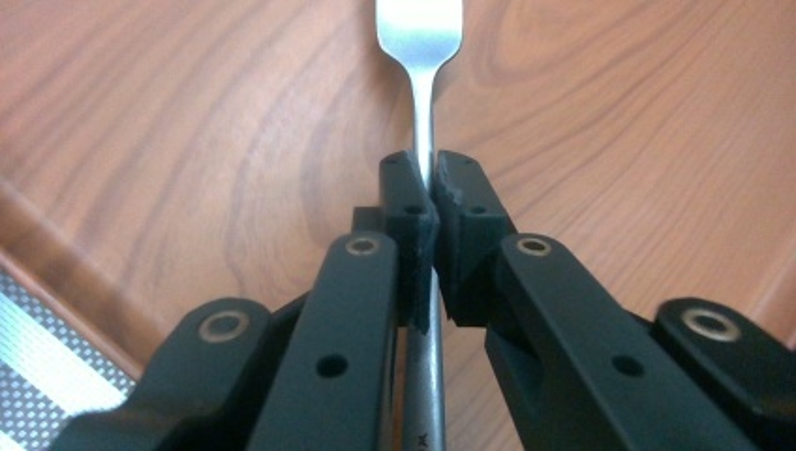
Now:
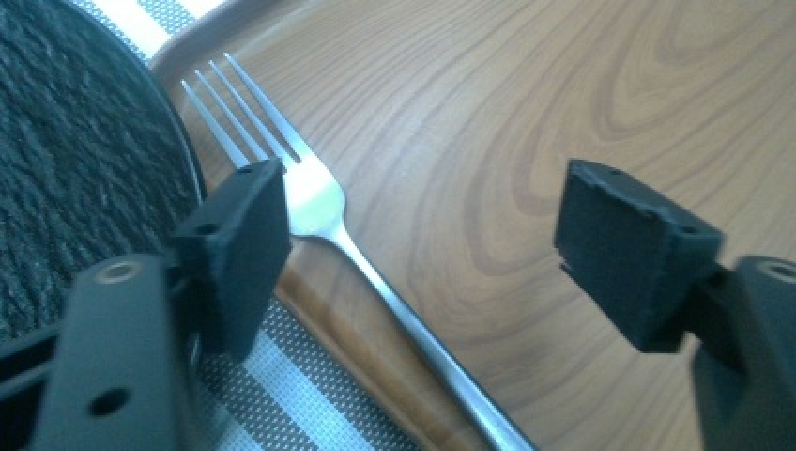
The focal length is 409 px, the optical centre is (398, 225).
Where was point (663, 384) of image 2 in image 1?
hidden
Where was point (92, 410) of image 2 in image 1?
on the gripper
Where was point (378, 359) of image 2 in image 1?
hidden
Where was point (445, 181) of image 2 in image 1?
[281, 131]
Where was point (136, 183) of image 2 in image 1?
out of view
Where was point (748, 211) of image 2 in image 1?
[631, 174]
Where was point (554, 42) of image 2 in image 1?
out of view
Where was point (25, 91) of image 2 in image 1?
out of view
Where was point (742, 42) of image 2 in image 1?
out of view
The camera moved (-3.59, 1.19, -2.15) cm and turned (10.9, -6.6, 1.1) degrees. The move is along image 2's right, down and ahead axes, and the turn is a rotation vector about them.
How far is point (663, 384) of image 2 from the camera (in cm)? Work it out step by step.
Match in image 1: hidden, so can't triangulate
Depth by eye ≈ 13.4 cm
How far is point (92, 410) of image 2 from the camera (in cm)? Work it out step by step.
Match in image 1: it moves with the camera, so can't triangulate
Depth by eye ≈ 4.8 cm
